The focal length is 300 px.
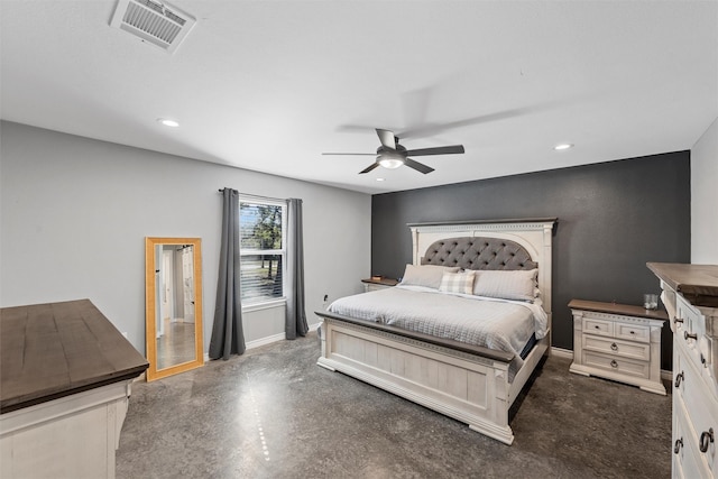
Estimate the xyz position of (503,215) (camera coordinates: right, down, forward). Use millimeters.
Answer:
(2039, -333, 4289)

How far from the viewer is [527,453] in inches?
82.4

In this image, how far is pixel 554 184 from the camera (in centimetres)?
388

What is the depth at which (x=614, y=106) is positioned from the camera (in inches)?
82.9

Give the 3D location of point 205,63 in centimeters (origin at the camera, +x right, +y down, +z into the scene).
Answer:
(-83, -95, 164)

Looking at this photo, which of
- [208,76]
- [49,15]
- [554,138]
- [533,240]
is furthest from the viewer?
[533,240]

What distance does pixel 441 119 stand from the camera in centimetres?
234

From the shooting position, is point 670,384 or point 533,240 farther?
point 533,240

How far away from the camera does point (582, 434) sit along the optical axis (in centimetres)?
229

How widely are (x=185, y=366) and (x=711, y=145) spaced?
5.31 meters

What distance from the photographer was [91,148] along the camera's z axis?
2.86m

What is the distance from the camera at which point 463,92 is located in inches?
75.9

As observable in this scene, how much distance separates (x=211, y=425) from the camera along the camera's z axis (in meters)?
2.39

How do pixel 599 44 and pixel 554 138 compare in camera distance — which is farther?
pixel 554 138

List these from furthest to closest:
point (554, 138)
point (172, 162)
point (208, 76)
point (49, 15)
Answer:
1. point (172, 162)
2. point (554, 138)
3. point (208, 76)
4. point (49, 15)

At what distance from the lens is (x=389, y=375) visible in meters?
2.93

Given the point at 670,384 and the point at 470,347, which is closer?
the point at 470,347

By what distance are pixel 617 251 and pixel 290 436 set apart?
391 centimetres

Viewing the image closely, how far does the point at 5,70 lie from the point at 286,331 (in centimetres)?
370

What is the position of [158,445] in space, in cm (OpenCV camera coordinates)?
(-143, 147, 216)

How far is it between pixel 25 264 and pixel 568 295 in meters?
5.56

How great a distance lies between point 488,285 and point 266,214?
314 centimetres

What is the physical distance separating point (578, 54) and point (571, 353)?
3.52 metres
